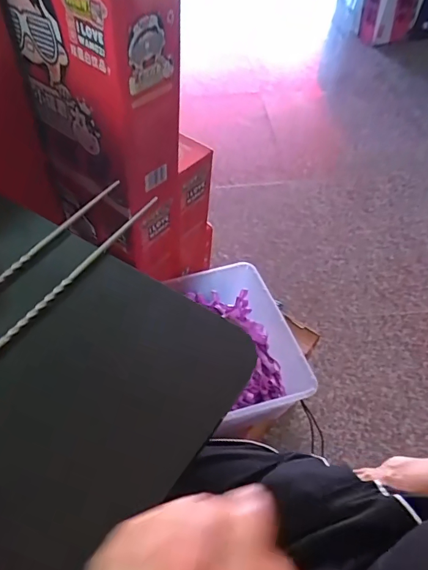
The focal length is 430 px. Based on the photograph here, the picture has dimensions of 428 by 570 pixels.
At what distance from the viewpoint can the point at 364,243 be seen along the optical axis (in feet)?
5.288

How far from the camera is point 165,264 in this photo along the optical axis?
32.44 inches

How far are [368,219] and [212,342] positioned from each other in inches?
61.89

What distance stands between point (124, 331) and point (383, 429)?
0.997 meters

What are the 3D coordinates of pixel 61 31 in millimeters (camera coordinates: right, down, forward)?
(-187, -304, 544)

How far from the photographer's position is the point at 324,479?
15.97 inches

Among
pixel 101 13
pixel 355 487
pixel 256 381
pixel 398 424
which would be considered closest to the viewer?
pixel 355 487

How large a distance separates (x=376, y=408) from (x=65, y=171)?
3.171 feet

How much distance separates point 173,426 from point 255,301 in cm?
54.5

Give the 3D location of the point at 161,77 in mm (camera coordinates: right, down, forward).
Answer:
(-68, -252, 559)

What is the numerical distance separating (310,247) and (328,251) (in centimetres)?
6.0

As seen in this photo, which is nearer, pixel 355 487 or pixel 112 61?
pixel 355 487

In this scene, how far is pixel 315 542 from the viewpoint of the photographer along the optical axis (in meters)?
0.356

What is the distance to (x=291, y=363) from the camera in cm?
75.3

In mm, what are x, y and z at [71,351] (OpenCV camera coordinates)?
(-115, 54, 331)

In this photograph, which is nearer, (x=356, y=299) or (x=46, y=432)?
(x=46, y=432)

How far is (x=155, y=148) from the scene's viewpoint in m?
0.633

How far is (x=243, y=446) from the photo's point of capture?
1.752ft

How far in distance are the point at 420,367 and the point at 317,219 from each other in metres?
0.708

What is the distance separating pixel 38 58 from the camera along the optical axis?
0.606m

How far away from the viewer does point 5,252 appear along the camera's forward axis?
15.90 inches

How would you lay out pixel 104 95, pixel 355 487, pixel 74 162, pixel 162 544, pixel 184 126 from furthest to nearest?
1. pixel 184 126
2. pixel 74 162
3. pixel 104 95
4. pixel 355 487
5. pixel 162 544

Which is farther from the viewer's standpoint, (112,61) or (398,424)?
(398,424)
